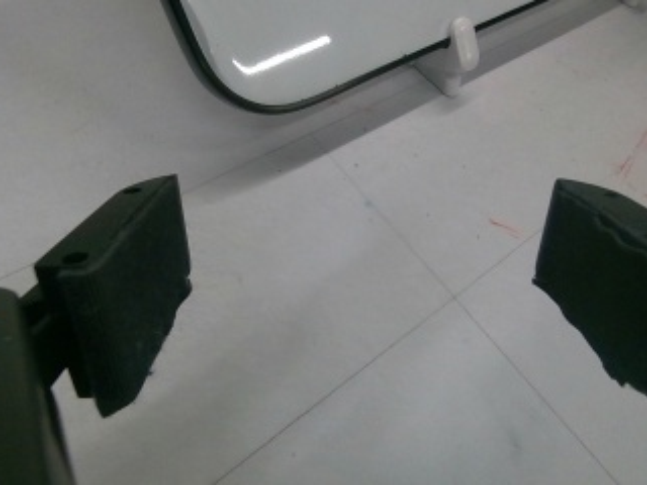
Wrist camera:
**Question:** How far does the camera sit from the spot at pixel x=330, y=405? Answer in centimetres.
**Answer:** 13.9 centimetres.

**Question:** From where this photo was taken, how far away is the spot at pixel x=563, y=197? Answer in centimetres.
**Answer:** Close to 8.8 centimetres.

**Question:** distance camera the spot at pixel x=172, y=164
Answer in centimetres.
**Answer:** Somewhere near 17.7 centimetres.

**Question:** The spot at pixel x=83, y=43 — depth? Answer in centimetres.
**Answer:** Roughly 20.4 centimetres from the viewpoint.

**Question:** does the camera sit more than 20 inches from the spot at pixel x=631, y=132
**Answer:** No.

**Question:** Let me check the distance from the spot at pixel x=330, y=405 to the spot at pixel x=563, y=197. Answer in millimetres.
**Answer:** Approximately 92 millimetres.

